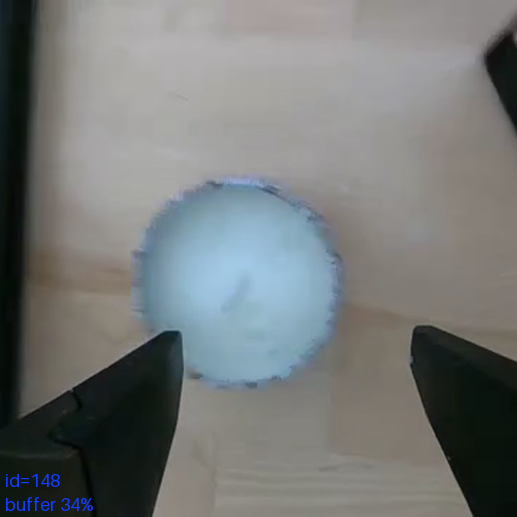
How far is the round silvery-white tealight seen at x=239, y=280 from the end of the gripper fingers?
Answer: 3.0 centimeters
